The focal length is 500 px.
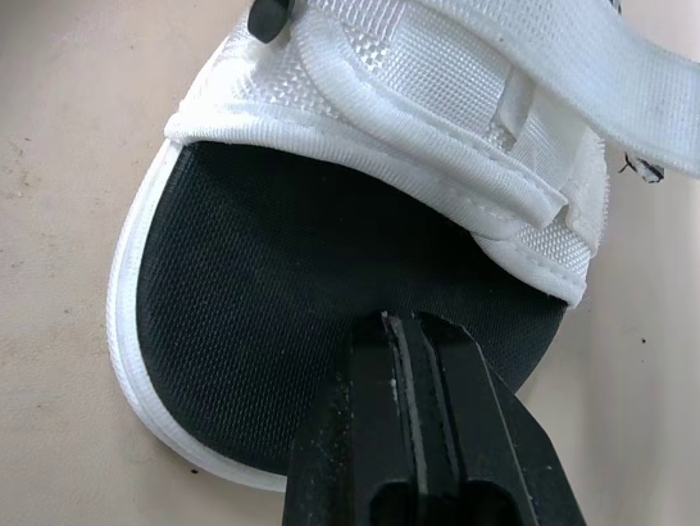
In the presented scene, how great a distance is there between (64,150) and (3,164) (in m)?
0.011

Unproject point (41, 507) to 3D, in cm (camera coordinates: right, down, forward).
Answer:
(-5.1, 4.0, 8.1)

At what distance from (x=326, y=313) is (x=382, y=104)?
39 mm

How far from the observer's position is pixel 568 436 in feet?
0.460

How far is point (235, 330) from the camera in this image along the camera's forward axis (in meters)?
0.087

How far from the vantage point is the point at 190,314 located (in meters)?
0.084

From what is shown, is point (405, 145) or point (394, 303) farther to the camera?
point (394, 303)

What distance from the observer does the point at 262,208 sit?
90 mm

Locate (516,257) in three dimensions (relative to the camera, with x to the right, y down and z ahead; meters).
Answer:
(0.033, -0.001, 0.100)

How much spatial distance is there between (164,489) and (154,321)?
0.105 ft

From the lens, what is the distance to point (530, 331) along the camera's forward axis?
4.51 inches

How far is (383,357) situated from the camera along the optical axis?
0.071m

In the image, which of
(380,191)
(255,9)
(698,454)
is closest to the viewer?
(255,9)

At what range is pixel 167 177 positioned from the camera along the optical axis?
0.279ft

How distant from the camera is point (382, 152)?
0.082m

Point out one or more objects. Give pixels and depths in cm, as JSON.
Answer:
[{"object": "black footbed", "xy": [267, 303], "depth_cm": 9.0}]

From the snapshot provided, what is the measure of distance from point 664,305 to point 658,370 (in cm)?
2.6
